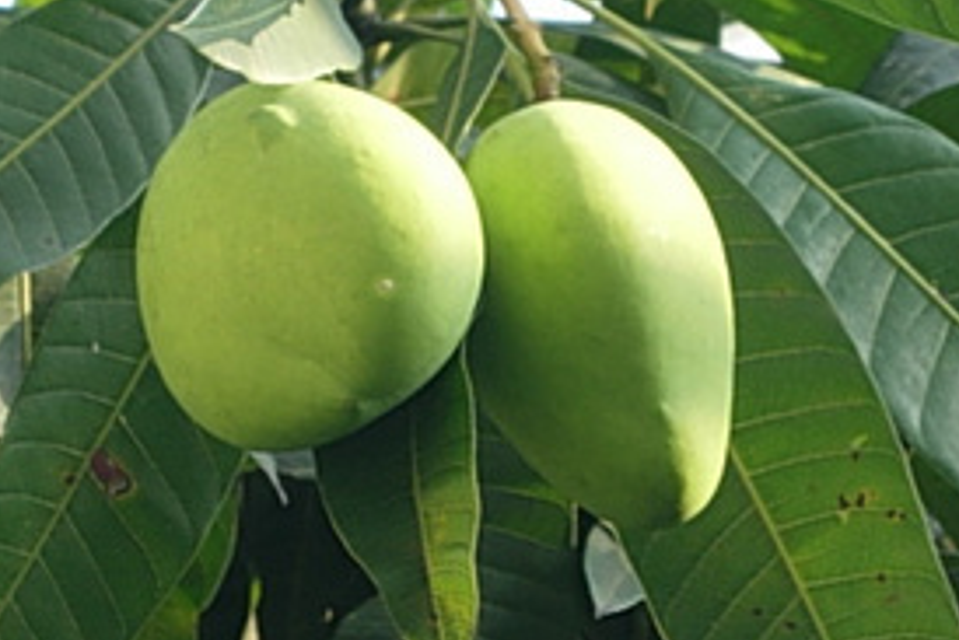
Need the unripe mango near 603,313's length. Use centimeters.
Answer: 8.5 centimeters
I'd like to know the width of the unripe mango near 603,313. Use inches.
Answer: 2.1 inches
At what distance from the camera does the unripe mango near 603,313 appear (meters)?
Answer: 0.803 meters
